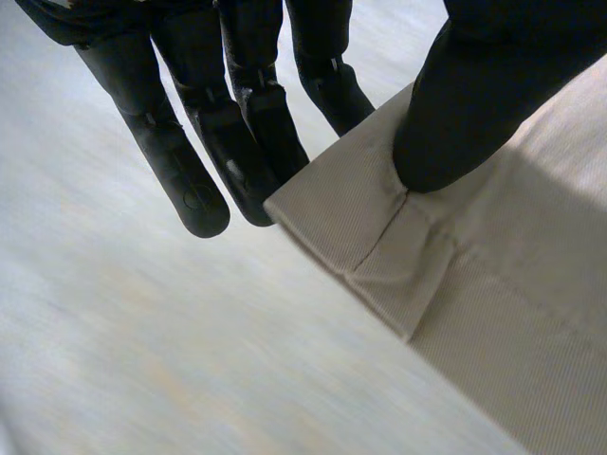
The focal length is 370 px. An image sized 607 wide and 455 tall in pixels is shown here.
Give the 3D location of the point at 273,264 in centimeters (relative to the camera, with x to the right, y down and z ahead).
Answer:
(-4.7, 5.2, 56.5)

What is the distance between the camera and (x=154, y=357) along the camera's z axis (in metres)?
0.542

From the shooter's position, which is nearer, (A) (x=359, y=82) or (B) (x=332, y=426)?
(B) (x=332, y=426)

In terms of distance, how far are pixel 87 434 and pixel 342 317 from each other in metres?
0.394

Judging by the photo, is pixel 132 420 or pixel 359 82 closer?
pixel 132 420

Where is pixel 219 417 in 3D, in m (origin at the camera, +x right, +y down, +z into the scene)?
(-0.114, 0.251, 0.496)

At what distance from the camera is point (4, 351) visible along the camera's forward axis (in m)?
0.588

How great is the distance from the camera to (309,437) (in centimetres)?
47.0

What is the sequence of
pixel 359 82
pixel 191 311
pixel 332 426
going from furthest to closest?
pixel 359 82, pixel 191 311, pixel 332 426

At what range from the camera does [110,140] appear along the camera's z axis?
0.715 meters

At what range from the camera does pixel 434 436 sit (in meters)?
0.448

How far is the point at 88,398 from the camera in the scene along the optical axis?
53.6 centimetres

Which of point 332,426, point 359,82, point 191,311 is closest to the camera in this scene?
point 332,426

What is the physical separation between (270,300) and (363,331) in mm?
139

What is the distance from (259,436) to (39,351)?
1.241 ft

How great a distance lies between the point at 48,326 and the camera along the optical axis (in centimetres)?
59.1

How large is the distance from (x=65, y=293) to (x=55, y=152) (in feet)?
0.993

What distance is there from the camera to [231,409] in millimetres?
497

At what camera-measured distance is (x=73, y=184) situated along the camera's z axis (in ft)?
2.267

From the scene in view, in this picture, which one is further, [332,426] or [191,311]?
[191,311]

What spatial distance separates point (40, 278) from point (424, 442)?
25.42 inches

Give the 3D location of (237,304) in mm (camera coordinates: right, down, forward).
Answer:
(-99, 110, 551)
